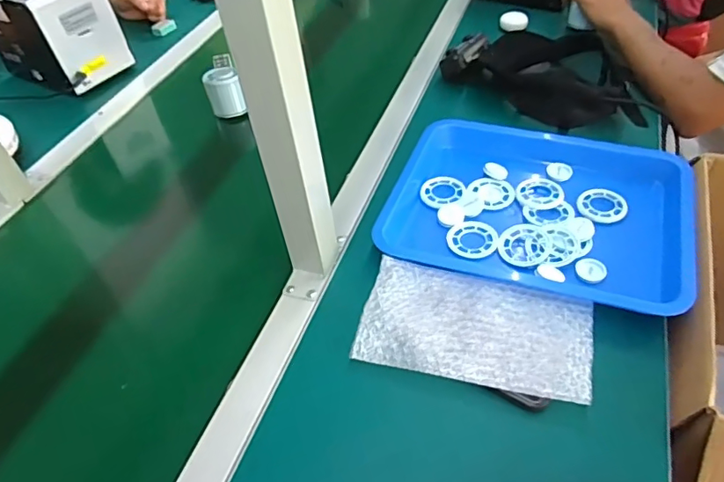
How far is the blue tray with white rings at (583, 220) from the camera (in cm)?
63.0
